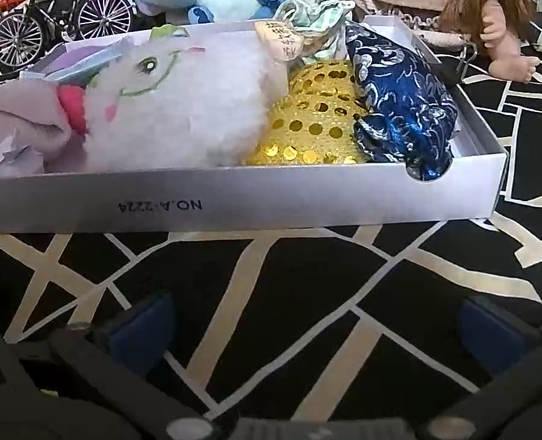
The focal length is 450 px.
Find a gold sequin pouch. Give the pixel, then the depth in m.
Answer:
(316,123), 0.196 m

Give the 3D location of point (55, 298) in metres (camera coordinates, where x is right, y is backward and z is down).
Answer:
(-0.093, -0.174, 0.034)

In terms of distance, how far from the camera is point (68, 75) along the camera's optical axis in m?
0.260

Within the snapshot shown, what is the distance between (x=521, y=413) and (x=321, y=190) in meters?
0.127

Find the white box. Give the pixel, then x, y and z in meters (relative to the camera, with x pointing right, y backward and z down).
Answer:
(208, 210), at (-0.027, -0.189, -0.004)

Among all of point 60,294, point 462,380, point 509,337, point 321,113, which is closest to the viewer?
point 509,337

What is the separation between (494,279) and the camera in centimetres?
16.2

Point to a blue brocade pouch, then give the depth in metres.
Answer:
(403, 105), 0.177 metres

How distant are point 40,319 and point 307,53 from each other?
205 mm

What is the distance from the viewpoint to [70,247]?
19.7cm

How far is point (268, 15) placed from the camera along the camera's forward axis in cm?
37.0

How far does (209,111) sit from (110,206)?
0.060 meters

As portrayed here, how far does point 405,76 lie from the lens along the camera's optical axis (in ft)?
0.603

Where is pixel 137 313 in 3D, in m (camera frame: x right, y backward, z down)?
(-0.038, -0.122, 0.027)

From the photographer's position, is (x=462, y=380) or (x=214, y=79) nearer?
(x=462, y=380)

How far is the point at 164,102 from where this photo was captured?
18.3cm

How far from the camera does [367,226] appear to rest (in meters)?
0.192

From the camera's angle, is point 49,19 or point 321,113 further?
point 49,19

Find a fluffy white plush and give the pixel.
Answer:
(183,111)

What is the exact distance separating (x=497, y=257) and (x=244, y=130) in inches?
4.73

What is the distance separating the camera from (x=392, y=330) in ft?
0.495
